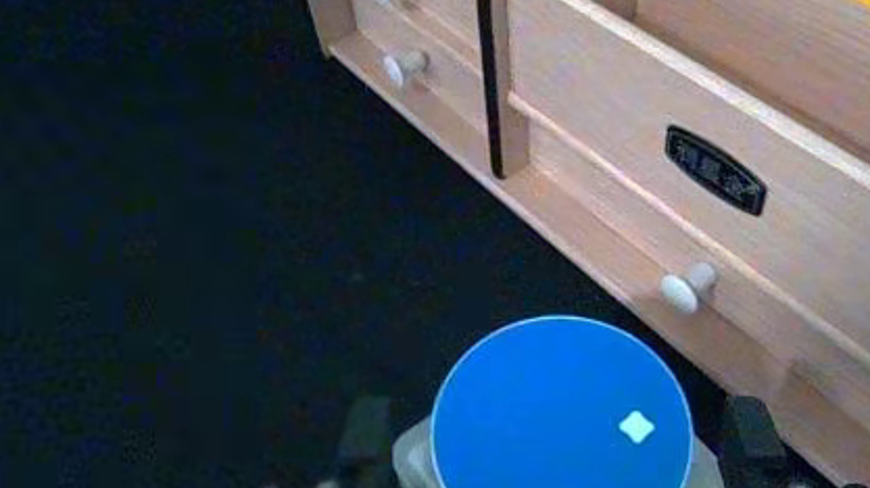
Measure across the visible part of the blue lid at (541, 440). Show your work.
True size ≈ 5.2 cm
Endpoints: (432, 440), (691, 440)
Size in the image = 691 - 432 = 259 px
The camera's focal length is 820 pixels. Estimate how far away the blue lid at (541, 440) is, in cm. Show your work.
Depth = focal length · true size / size in the image = 820 · 5.2 / 259 = 16.5 cm
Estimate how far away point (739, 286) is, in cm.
22.4
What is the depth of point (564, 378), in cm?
17.5
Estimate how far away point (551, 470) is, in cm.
16.1
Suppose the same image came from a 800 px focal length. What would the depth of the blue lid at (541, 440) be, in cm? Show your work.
Depth = focal length · true size / size in the image = 800 · 5.2 / 259 = 16.1 cm
